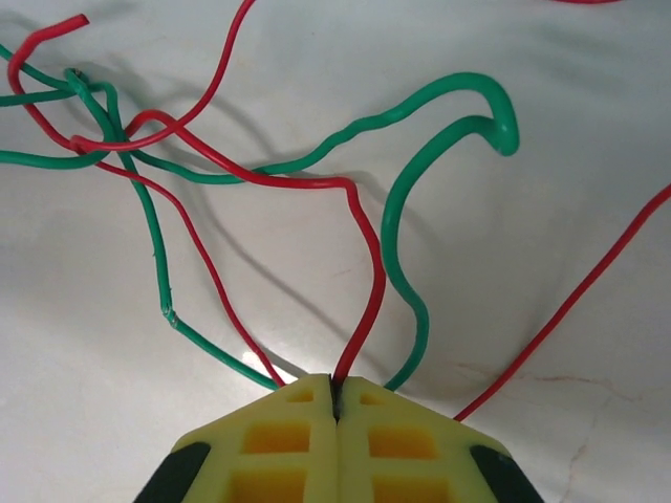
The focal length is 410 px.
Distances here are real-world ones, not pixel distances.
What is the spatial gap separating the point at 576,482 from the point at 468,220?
7.3cm

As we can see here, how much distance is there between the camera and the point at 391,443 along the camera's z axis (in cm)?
7.3

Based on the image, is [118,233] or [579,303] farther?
[118,233]

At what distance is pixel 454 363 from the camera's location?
4.36 inches

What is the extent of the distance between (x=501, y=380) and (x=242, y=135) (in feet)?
0.328

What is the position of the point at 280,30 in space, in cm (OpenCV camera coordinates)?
(-1.5, -6.3, 11.6)

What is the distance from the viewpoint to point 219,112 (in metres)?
0.124

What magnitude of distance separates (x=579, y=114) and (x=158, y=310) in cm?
13.4

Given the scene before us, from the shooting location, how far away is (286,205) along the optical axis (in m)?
0.120

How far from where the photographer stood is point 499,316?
0.107 meters

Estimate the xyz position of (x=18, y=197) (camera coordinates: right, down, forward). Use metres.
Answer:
(-0.116, -0.020, 0.149)

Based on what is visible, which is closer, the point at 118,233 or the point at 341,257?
the point at 341,257

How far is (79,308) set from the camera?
0.146 meters

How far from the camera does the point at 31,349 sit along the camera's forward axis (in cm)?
15.4

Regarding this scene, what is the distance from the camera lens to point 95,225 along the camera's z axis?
141 mm

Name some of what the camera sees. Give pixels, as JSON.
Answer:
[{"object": "red cable", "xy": [377, 285]}, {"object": "green cable", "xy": [511, 125]}]

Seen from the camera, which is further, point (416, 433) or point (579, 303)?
point (579, 303)

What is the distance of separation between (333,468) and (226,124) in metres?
0.100
